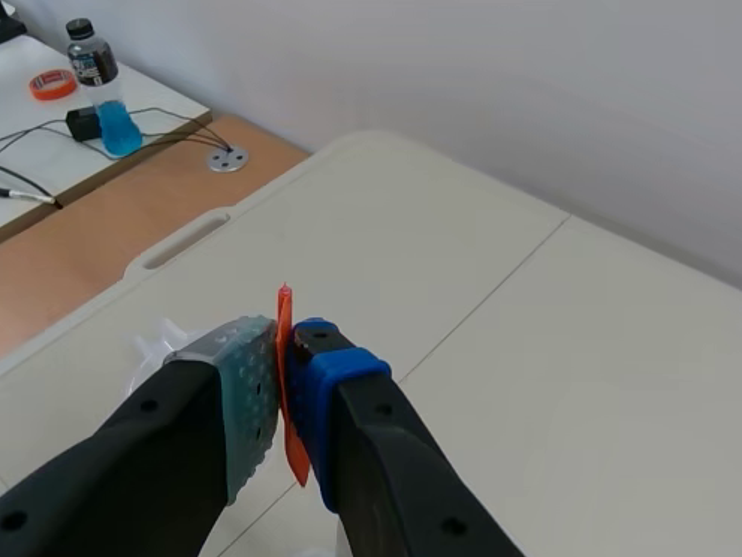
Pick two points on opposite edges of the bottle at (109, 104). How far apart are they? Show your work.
Physical span: about 22.2 cm
Edges: (76, 20), (129, 152)
Span in pixels = sqrt((129 - 76)^2 + (152 - 20)^2) = 142 px
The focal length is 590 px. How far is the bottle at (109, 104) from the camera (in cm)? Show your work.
Distance from the camera = focal length * physical span / span in pixels = 590 * 22.2 / 142 = 92.2 cm
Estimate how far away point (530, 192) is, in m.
0.742
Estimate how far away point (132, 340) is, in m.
0.504
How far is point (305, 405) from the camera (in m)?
0.112
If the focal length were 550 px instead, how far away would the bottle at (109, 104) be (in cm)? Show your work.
Distance from the camera = focal length * physical span / span in pixels = 550 * 22.2 / 142 = 86.0 cm
